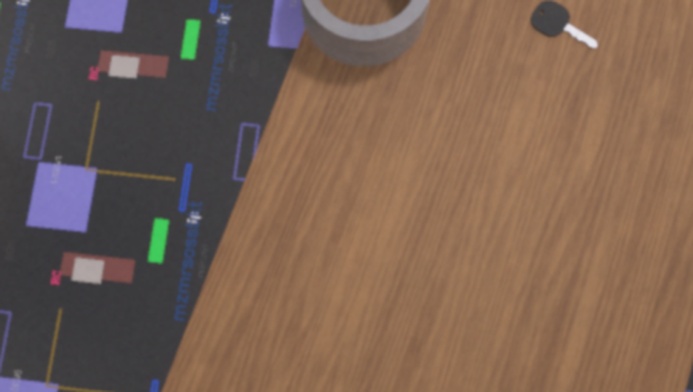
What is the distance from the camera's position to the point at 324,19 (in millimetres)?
684

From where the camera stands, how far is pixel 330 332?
67.2cm

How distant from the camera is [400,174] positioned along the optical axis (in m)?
0.704

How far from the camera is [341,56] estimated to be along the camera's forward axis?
0.716 metres

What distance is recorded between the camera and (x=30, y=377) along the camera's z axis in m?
0.661

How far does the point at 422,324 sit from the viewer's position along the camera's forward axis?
67.4cm

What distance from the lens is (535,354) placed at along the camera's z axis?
2.197 feet

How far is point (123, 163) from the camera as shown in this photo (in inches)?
27.73

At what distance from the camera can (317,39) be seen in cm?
71.7
